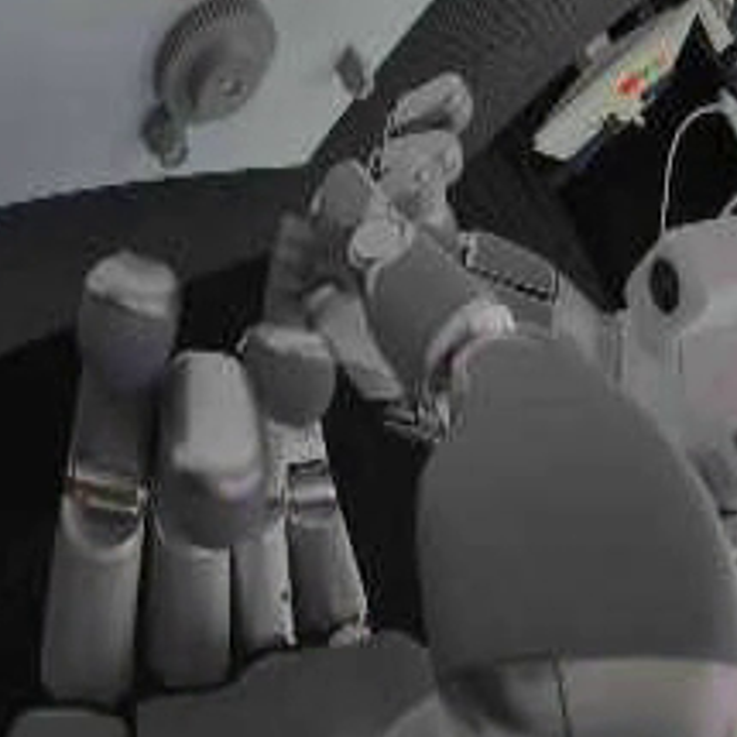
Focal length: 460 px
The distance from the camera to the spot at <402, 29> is 0.274 m.
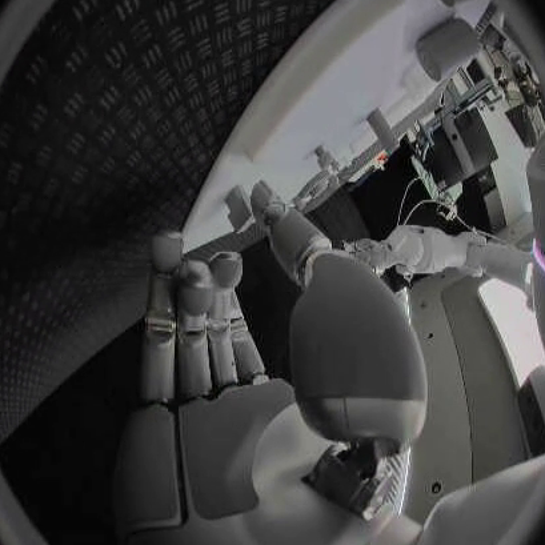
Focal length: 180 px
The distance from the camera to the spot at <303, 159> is 0.136 m.
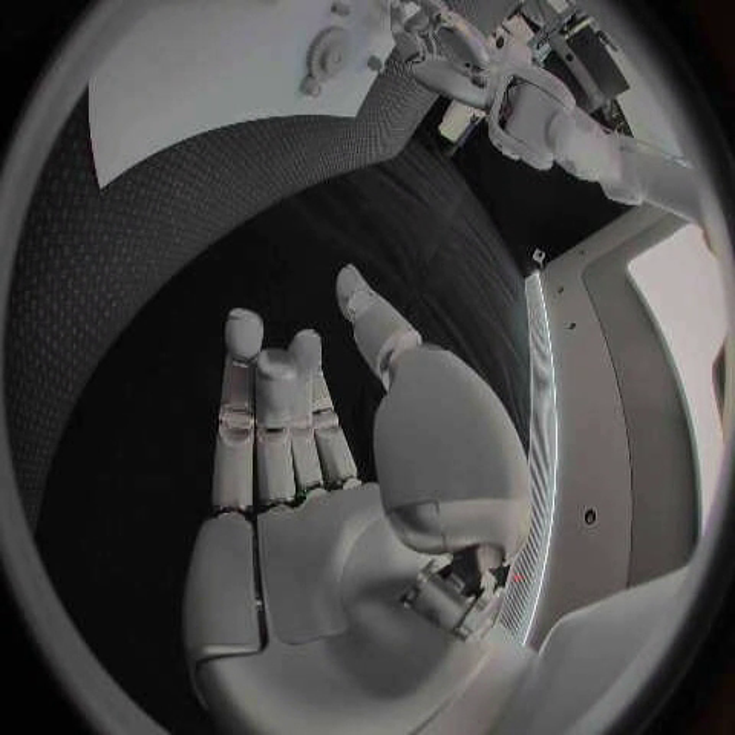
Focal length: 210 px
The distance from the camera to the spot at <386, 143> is 0.454 m.
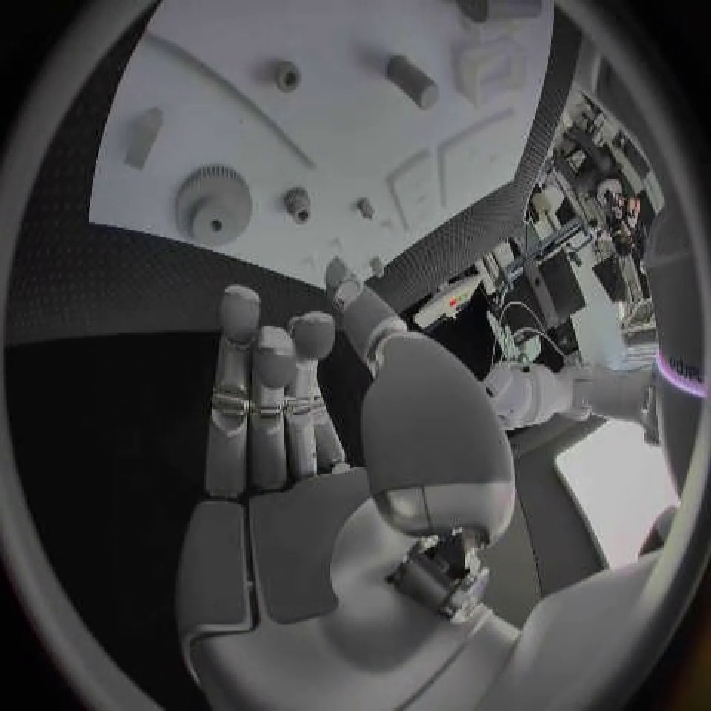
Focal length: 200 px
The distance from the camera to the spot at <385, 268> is 0.375 m.
